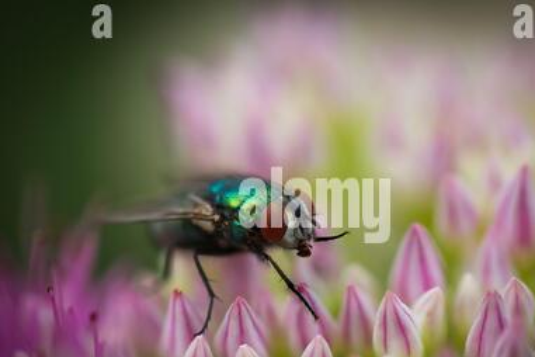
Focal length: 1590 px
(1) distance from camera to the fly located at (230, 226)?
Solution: The fly located at (230, 226) appears at a camera distance of 7.2cm.
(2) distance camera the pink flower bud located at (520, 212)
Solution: The camera is separated from the pink flower bud located at (520, 212) by 7.6cm.
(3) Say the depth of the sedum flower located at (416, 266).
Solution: The sedum flower located at (416, 266) has a depth from the camera of 7.3cm.
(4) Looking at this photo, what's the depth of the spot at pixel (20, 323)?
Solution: The range from the camera to the spot at pixel (20, 323) is 7.5cm.
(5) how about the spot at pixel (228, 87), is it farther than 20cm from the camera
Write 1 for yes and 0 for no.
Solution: 0
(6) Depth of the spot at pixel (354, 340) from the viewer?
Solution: The depth of the spot at pixel (354, 340) is 7.3cm.
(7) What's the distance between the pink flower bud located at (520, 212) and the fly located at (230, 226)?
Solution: The distance from the pink flower bud located at (520, 212) to the fly located at (230, 226) is 1.4cm.
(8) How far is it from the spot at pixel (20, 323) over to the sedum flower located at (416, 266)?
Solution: The spot at pixel (20, 323) and the sedum flower located at (416, 266) sit about 1.9cm from each other.
